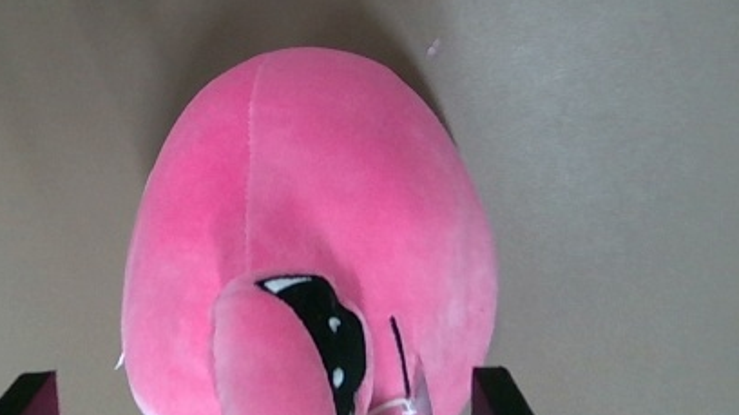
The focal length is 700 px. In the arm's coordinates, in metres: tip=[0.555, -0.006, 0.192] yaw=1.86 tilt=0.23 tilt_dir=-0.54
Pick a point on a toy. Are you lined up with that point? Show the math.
Toy: at (310, 294)
Going straight down, the gripper lands at: (288, 318)
Offset right in the picture ≈ 0.003 m
Offset up in the picture ≈ 0.001 m
Picture right, in the arm's axes = (cos(yaw), sin(yaw)) = (cos(1.86), sin(1.86)) = (-0.285, 0.958)
Picture up, in the arm's axes = (-sin(yaw), cos(yaw)) = (-0.958, -0.285)
Move = offset right × picture right + offset up × picture up = 0.003 × (-0.285, 0.958) + 0.001 × (-0.958, -0.285) = (-0.002, 0.003) m
Goal = tip + move = (0.555, -0.006) + (-0.002, 0.003) = (0.553, -0.003) m
Distance to move = √((-0.002)² + 0.003²) = 0.004 m
Lined up (within 0.02 m)? 0.004 < 0.02, so yes
